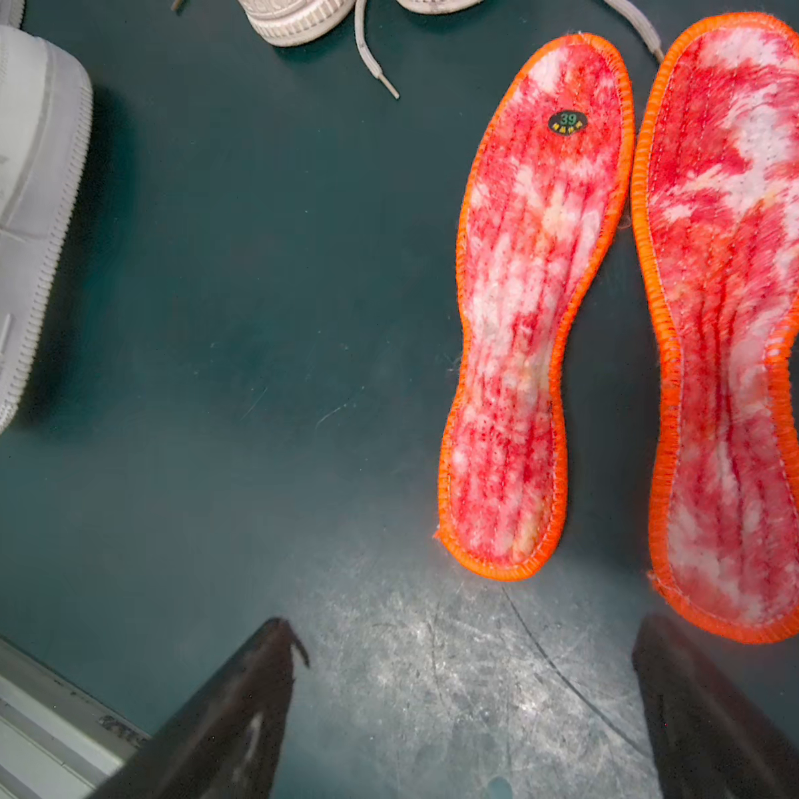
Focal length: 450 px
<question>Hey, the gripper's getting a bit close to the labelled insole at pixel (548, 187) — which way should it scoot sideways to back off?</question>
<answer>left</answer>
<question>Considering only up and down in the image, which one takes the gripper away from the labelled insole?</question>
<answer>down</answer>
